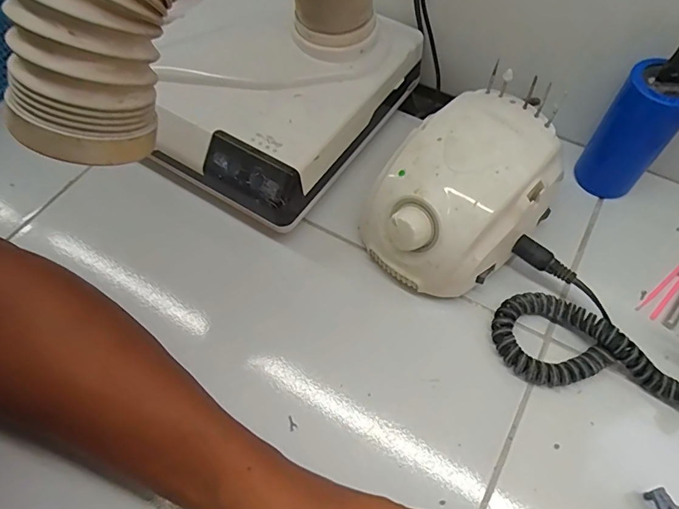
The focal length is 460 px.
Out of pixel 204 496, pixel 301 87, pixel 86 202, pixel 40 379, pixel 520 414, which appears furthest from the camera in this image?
pixel 86 202

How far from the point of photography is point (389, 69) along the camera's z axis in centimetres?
36.5

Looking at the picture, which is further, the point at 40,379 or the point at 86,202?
the point at 86,202

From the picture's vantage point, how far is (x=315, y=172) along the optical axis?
1.100ft

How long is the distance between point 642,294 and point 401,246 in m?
0.192

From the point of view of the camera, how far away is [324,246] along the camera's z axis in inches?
14.32

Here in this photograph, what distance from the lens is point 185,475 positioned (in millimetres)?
237

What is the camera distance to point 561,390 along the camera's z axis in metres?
0.299

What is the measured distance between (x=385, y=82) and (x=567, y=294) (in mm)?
217

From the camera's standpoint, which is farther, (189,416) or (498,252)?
(498,252)

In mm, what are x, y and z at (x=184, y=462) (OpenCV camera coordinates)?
(-79, 106, 237)

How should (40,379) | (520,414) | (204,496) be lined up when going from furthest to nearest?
(520,414)
(40,379)
(204,496)

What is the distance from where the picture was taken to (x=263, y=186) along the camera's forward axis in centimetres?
32.2

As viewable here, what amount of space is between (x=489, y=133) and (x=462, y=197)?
5.4 cm

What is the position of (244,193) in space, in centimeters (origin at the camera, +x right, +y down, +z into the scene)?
(-6.8, -4.4, 33.1)

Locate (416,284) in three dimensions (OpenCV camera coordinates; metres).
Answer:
(0.056, 0.022, 0.325)

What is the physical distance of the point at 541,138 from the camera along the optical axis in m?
0.306

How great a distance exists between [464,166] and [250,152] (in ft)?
0.488

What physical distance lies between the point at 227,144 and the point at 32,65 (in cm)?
14.9

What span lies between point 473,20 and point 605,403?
30.9cm

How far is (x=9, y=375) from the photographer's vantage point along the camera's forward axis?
0.269 meters

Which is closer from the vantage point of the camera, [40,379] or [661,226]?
[40,379]

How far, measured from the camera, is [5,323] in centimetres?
26.1
